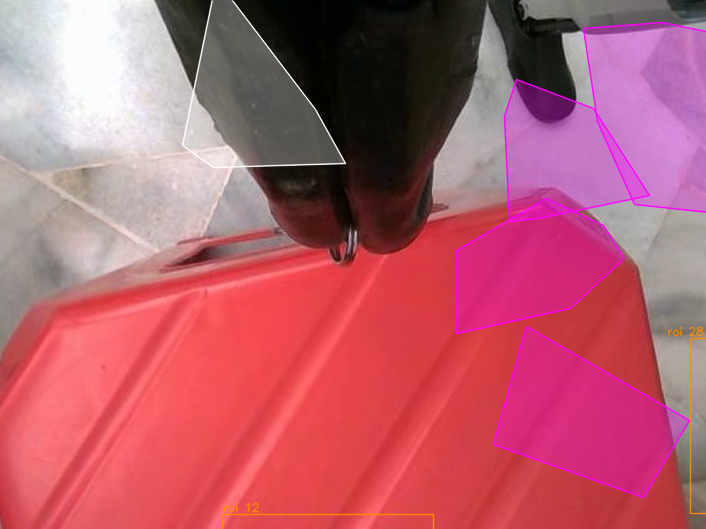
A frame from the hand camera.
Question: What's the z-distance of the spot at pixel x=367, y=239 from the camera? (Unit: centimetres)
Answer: roughly 9.9 cm

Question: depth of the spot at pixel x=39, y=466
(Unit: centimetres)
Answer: roughly 18.8 cm

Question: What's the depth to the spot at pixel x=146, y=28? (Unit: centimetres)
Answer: roughly 60.8 cm

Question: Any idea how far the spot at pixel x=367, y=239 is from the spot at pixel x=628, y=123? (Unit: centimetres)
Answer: roughly 69.8 cm

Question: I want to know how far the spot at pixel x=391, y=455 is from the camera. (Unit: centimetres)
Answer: roughly 19.8 cm

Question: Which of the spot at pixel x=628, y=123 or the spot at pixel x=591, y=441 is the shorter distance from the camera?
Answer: the spot at pixel x=591, y=441

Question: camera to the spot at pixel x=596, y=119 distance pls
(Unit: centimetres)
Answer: roughly 65.9 cm

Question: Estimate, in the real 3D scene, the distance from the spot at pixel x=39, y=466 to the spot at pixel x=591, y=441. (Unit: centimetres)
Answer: roughly 21.2 cm

